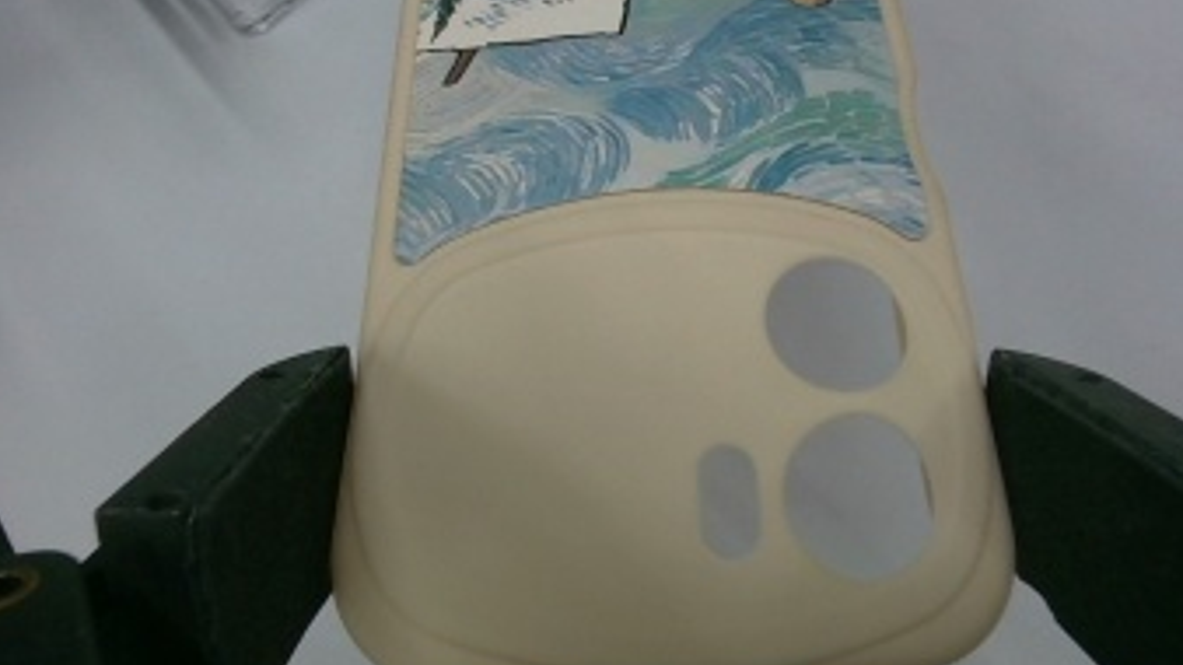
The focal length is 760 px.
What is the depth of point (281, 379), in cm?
8.2
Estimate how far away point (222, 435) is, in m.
0.07
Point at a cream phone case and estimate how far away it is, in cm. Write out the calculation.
Position in the image: (656, 162)
Edges: (369, 306), (964, 306)
Size in pixels = 964 - 369 = 595 px
True size ≈ 6.7 cm
Distance from the camera = focal length · true size / size in pixels = 760 · 6.7 / 595 = 8.6 cm
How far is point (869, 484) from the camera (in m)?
0.18
